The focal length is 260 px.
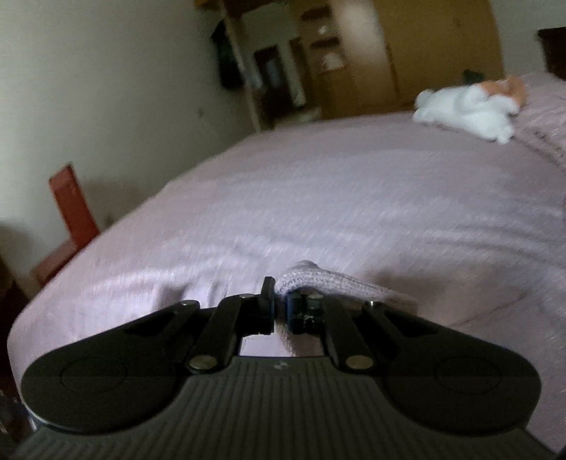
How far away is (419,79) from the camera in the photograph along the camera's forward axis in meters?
2.10

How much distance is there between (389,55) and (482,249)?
2578 mm

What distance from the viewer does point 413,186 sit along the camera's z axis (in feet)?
1.69

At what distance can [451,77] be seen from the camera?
6.438ft

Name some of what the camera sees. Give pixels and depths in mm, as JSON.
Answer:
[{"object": "wooden wardrobe", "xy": [425, 53], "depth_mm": 1939}]

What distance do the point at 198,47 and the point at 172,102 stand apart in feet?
2.82

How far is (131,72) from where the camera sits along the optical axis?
5.571 feet

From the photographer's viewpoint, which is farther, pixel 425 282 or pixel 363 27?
pixel 363 27

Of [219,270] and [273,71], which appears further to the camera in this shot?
[273,71]

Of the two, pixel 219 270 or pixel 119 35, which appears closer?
pixel 219 270

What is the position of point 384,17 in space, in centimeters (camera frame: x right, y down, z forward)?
(99.8, -201.3, 187.4)

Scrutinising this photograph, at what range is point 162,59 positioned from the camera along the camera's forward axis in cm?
198.6

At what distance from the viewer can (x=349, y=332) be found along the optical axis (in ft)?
0.23

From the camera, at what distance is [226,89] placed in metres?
2.85

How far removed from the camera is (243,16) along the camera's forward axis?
9.748 ft

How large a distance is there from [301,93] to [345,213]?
3.31m

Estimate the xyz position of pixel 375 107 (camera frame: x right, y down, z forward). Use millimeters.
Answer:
(955, -1189, 2451)

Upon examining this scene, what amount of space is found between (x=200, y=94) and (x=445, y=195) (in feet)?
8.85
